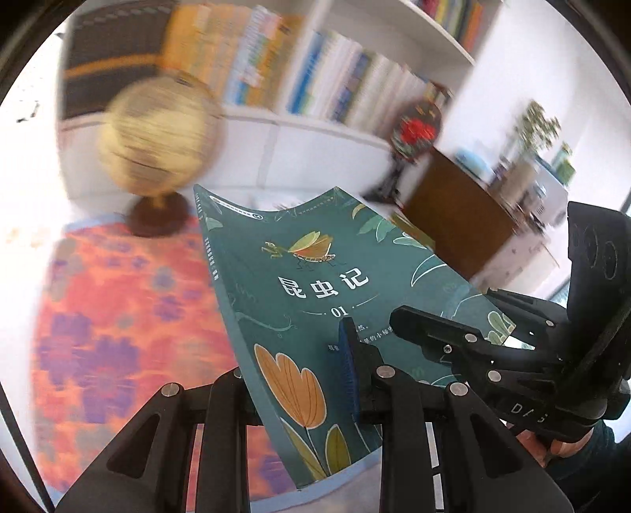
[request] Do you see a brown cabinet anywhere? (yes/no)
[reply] yes
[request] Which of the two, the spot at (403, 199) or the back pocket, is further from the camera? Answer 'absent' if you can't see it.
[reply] absent
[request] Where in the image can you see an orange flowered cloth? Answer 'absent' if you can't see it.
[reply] (118, 316)
